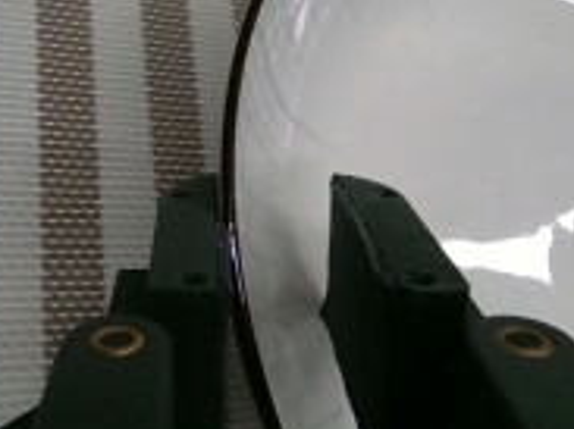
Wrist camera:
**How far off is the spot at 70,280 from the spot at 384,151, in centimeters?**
6.7 cm

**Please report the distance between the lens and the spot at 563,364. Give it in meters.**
0.069 m

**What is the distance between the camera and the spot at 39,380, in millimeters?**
113 mm

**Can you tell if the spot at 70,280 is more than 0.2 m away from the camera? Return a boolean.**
false

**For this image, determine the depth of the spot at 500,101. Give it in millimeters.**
162 mm

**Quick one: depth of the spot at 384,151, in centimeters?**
14.0 cm

